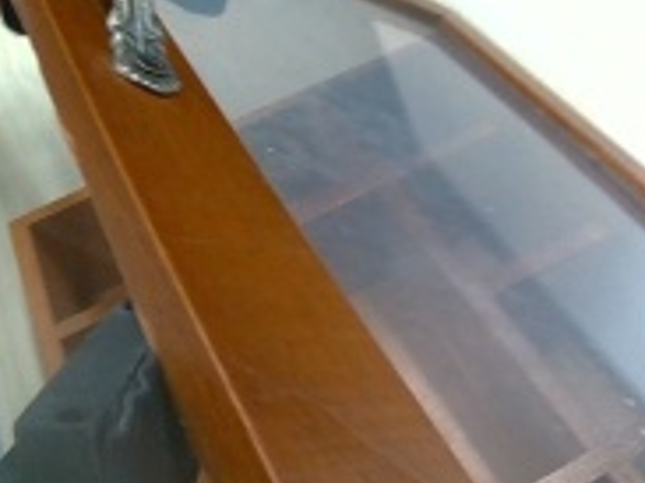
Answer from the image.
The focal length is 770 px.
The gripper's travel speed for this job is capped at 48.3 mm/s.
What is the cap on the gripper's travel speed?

48.3 mm/s

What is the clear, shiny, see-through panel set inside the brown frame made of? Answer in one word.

Glass

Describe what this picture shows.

A glass-topped piece of furniture with a wide orange-brown wooden edge is seen at an angle, with an ornate silvery object on the edge and a dark grey item below it on the left.

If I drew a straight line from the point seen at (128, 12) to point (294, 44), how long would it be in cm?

10.6 centimeters

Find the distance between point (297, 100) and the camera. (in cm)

21.8 centimeters

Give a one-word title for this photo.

Furniture

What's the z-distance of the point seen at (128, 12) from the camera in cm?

14.7 centimeters

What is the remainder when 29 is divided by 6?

The remainder is 5, because 6 times 4 is 24 and 29 minus 24 is 5.

